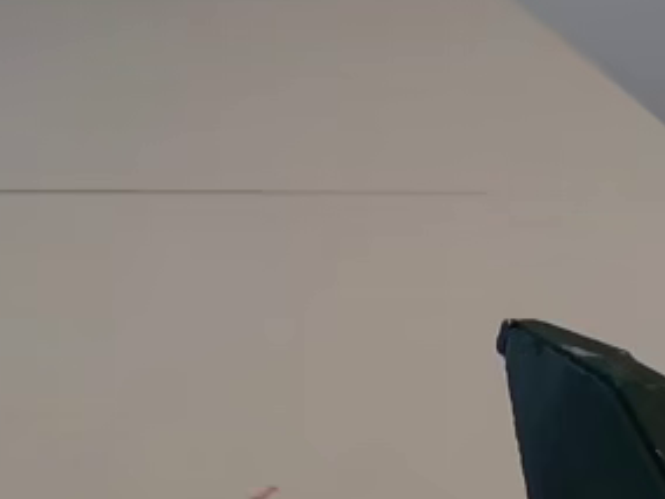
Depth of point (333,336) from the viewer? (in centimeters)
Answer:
34.6
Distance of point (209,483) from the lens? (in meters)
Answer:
0.270
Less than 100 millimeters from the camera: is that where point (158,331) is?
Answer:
No.
